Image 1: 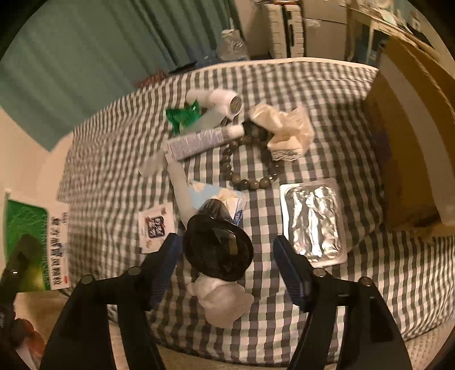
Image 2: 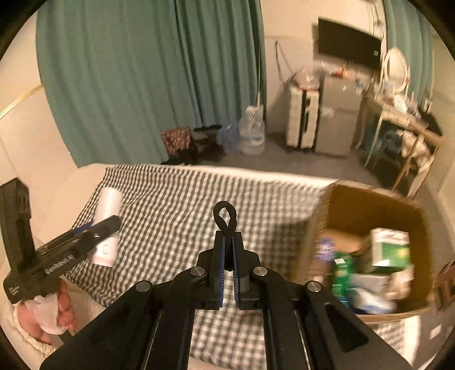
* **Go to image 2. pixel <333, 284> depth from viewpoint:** 219 millimetres
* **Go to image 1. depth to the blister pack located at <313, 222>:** 178 millimetres
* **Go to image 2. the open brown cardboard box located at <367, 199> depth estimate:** 273 millimetres
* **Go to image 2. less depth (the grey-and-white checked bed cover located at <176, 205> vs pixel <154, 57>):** the grey-and-white checked bed cover located at <176, 205>
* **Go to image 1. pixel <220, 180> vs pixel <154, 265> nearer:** pixel <154, 265>
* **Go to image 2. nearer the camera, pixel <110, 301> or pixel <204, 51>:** pixel <110, 301>
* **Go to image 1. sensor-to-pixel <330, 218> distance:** 173 millimetres
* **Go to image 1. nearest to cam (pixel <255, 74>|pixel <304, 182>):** pixel <304, 182>
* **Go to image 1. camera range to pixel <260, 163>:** 224 millimetres
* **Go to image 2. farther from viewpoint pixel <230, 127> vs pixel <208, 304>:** pixel <230, 127>
